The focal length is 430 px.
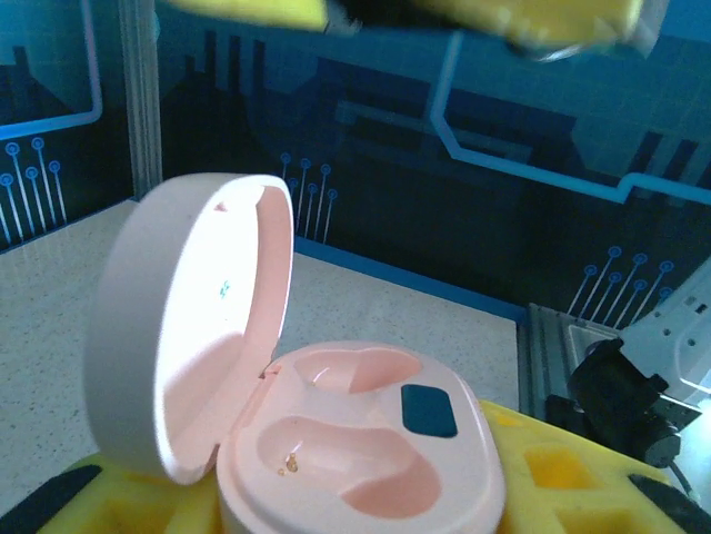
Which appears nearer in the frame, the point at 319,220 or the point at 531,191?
the point at 531,191

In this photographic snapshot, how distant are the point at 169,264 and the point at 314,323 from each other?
0.54 meters

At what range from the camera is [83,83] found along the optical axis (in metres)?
0.65

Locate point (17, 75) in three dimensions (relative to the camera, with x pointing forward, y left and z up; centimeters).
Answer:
(56.1, 44.3, 25.0)

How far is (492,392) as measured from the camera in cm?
52.1

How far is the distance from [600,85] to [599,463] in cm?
62.4

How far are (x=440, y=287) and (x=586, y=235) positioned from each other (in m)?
0.23

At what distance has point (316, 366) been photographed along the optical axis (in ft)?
0.28

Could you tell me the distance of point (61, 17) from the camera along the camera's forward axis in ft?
1.94

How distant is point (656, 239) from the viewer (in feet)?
2.02

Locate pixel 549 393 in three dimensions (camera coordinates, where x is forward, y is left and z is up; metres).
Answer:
(0.535, -0.241, -0.158)

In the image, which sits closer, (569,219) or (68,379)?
(68,379)

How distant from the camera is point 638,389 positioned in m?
0.34

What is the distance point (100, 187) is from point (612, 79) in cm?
80.2

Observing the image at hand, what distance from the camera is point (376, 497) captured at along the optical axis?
60 millimetres

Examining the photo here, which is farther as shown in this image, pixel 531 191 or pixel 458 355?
pixel 531 191

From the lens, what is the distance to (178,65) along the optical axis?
0.71 m

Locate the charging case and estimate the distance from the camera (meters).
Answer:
(367, 446), 0.064 meters
